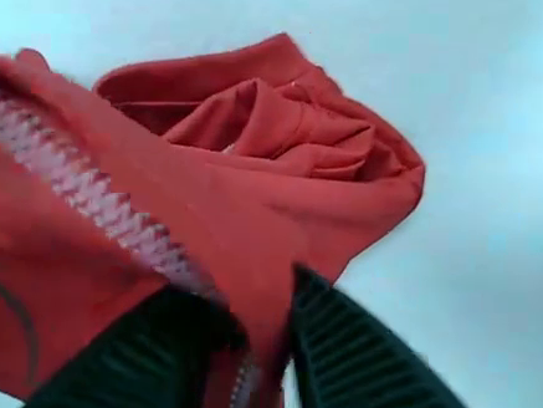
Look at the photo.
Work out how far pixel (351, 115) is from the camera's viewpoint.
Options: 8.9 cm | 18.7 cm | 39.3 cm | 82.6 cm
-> 18.7 cm
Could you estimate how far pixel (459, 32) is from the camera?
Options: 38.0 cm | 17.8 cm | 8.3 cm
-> 17.8 cm
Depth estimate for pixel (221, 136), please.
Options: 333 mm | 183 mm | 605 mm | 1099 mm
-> 183 mm
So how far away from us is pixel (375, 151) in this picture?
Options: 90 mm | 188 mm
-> 188 mm
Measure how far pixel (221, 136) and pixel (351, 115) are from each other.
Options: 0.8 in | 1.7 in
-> 1.7 in
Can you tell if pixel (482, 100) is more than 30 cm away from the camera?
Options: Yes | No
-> No
